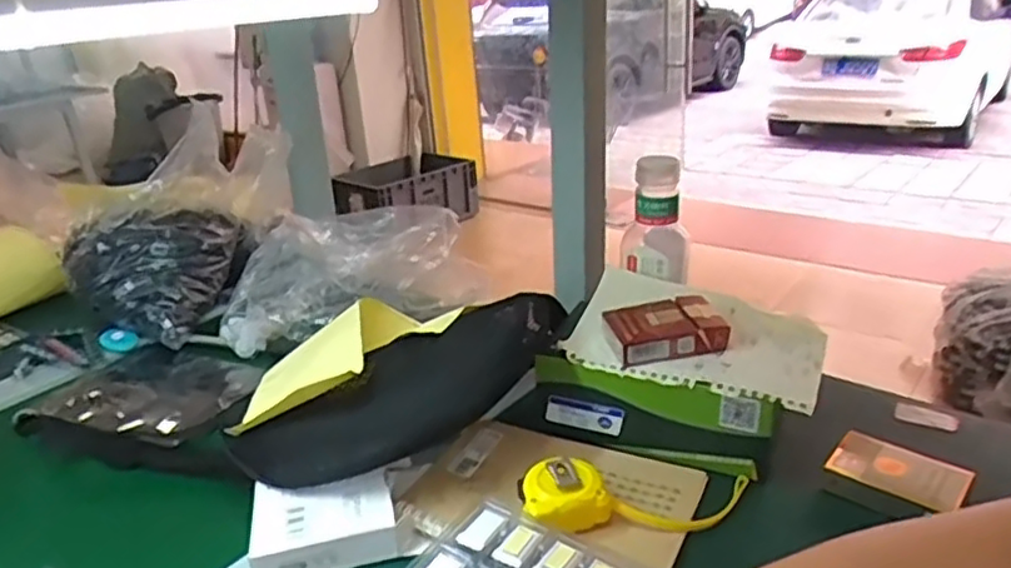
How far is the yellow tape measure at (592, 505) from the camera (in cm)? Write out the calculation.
Endpoints: (518, 488), (730, 511)
Actual size ≈ 15.6 cm
Size in the image = √((730 − 518)² + (511 − 488)²) = 213 px
Focal length ≈ 740 px
Distance = focal length × actual size / size in the image = 740 × 15.6 / 213 = 54.2 cm
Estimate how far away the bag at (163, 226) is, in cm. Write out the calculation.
Endpoints: (283, 133), (103, 318)
Actual size ≈ 31.7 cm
Size in the image = √((283 − 103)² + (318 − 133)²) = 258 px
Distance = focal length × actual size / size in the image = 740 × 31.7 / 258 = 90.9 cm
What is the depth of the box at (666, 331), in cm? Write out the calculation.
Endpoints: (608, 339), (727, 321)
Actual size ≈ 10.0 cm
Size in the image = √((727 − 608)² + (339 − 321)²) = 120 px
Distance = focal length × actual size / size in the image = 740 × 10.0 / 120 = 61.7 cm
